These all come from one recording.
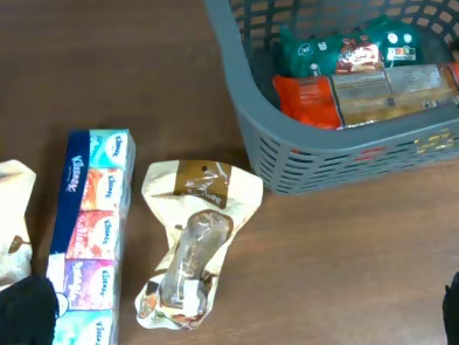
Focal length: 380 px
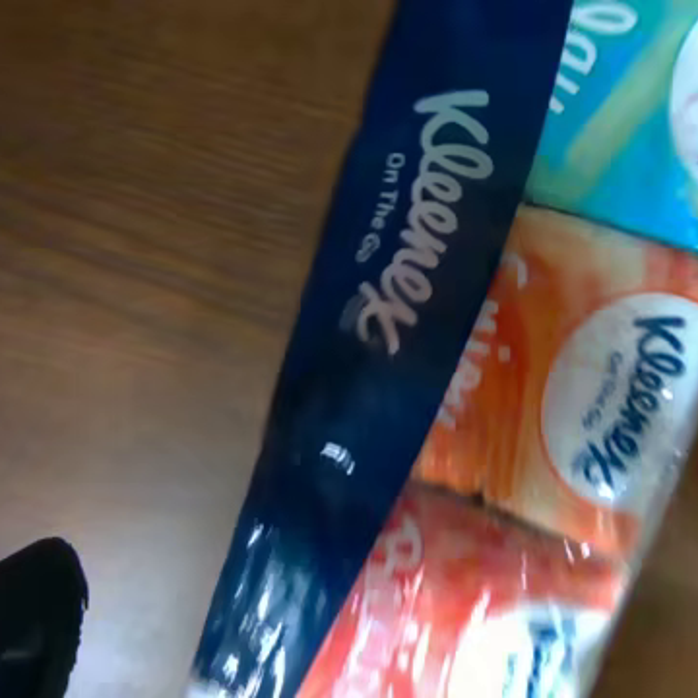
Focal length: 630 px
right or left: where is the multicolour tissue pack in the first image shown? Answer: left
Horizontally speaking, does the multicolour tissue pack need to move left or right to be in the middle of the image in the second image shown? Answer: left
